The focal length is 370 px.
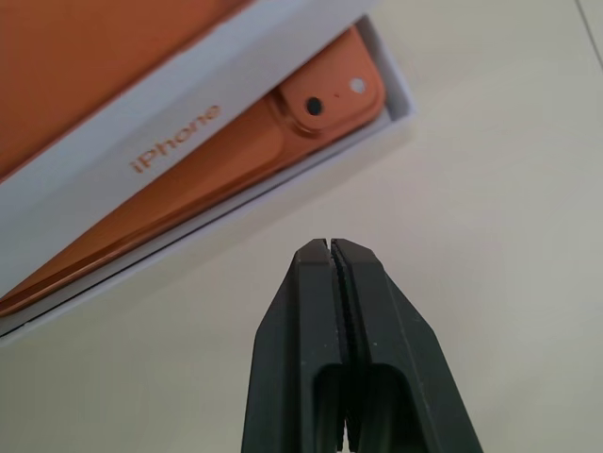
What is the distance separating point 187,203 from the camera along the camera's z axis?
0.453 ft

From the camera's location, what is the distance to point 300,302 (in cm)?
6.7

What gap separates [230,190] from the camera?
0.475 ft

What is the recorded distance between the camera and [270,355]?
2.46 inches

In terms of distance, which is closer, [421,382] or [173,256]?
[421,382]

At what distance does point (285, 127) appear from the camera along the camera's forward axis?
0.14 metres

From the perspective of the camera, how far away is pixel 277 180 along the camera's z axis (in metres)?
0.15

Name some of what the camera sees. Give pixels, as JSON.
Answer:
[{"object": "phone", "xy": [320, 99]}, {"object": "white box", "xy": [391, 103]}]

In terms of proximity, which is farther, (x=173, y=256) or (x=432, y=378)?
(x=173, y=256)

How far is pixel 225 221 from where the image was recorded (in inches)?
5.82

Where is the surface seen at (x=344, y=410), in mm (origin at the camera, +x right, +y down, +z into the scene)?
(8, 31, 62)

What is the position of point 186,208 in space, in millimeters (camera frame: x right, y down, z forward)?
(-41, -7, 140)

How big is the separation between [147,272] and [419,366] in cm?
11.3

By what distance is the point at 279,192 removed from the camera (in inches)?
6.01

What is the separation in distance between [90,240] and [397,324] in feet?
0.37
